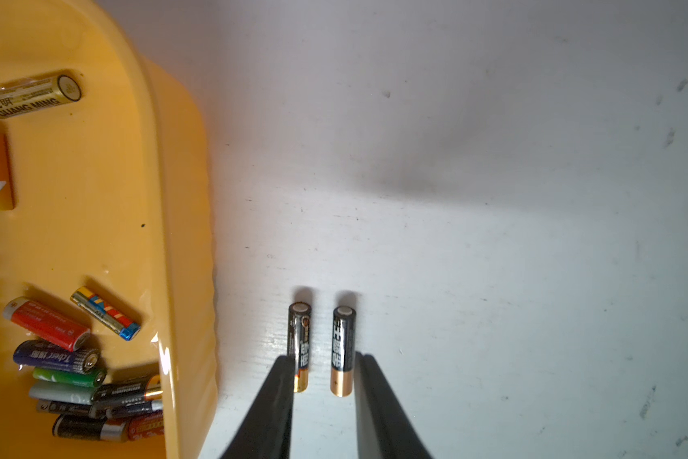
Query: Could you work out how far sideways the hand must move to line up with the blue battery at pixel column 35, row 353 (centimeters)? Number only. Count right as positive.
Result: -17.8
Query: Is the gold battery at pixel column 54, row 91 sitting left or right of the fingertips?
Result: left
Query: Looking at the wrist feed, should the fingers be moved up or down to point at the gold battery at pixel column 54, row 91?
Result: up
Query: Which direction and how far sideways to align the fingertips with the orange battery at pixel column 0, row 186 (centimeters)? Number only. Positive means right.
Result: -18.9
Query: Robot self-check: advance 10 cm in gripper direction; still short of the blue battery at pixel column 35, row 353? Reply YES or NO.
Result: NO.
